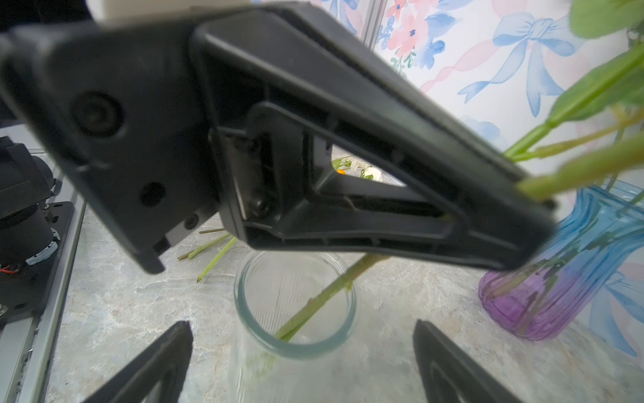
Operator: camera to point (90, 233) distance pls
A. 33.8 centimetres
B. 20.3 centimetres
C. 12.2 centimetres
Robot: A.
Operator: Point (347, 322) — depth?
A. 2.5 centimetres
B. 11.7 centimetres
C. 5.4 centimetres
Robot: B.
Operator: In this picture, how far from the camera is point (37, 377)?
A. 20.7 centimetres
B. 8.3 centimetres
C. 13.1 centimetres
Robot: A.
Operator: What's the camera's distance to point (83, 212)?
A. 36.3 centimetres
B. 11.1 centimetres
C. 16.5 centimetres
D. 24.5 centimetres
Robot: A.
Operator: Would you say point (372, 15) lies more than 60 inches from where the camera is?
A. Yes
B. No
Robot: B.
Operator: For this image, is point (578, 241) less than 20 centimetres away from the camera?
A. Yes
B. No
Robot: B.
